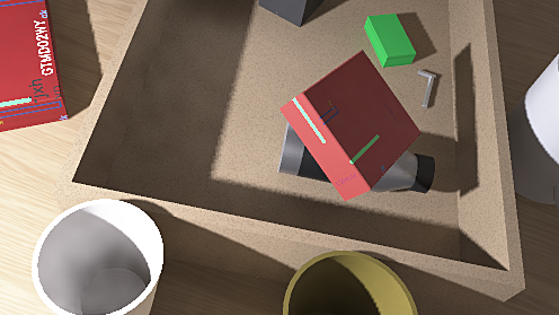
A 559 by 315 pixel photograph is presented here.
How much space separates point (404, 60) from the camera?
1.722ft

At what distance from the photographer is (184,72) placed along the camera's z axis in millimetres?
489

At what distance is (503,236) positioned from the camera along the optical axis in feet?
1.21

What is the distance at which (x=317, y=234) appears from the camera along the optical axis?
346 millimetres

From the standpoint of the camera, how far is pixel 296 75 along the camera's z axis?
0.51 meters

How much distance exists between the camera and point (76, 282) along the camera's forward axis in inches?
14.25

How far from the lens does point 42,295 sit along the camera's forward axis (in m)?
0.29

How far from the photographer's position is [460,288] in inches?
14.31
